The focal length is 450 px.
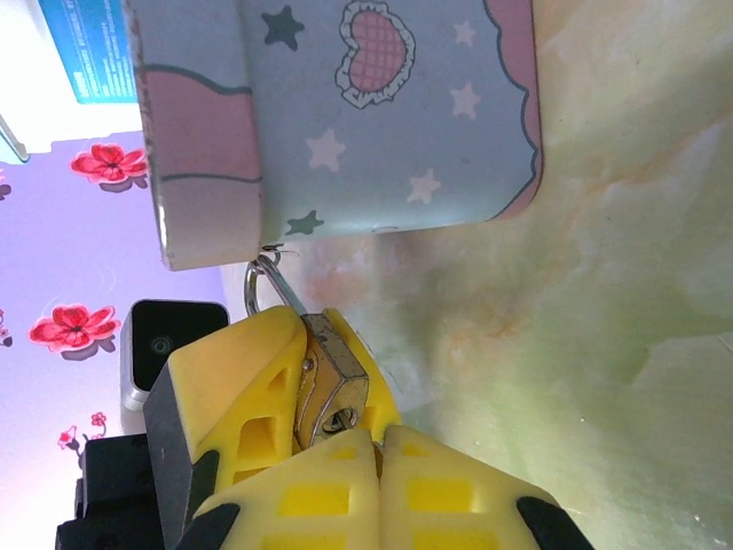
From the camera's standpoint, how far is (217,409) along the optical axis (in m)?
0.103

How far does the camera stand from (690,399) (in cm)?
7.2

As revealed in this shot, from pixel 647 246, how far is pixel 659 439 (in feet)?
0.111

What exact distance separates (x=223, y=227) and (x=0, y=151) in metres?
0.357

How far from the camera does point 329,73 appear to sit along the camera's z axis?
0.236ft

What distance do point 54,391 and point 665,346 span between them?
80.2 centimetres

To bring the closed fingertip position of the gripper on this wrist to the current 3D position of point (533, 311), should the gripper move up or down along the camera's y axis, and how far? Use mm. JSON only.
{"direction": "up", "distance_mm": 28}

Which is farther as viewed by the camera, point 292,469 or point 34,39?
point 34,39

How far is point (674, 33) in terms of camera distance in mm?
67

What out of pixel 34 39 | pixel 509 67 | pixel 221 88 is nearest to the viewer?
pixel 221 88

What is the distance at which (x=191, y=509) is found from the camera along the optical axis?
0.099m

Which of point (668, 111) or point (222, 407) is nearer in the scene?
point (668, 111)

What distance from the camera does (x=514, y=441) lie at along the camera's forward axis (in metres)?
0.113

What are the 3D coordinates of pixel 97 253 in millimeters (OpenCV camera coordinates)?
(-442, -36, 719)

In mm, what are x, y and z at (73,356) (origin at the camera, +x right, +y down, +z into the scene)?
(-455, 125, 678)

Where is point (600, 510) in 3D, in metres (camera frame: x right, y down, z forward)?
(0.048, 0.048, 0.091)

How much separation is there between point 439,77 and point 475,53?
0.033 ft

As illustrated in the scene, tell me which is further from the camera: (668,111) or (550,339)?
(550,339)

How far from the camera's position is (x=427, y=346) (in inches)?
5.78

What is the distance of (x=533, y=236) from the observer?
9.8cm

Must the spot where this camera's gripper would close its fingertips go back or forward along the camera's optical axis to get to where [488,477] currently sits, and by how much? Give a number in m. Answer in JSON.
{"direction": "back", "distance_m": 0.024}

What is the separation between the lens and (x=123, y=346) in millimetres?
186

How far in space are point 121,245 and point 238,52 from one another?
0.775 m

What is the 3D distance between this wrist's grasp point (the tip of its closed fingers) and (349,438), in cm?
1.1

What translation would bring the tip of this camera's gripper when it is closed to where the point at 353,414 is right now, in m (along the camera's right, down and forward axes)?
(-0.006, -0.002, 0.017)

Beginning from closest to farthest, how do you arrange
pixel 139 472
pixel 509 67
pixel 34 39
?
pixel 509 67
pixel 139 472
pixel 34 39

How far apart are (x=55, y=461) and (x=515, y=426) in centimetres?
76.4
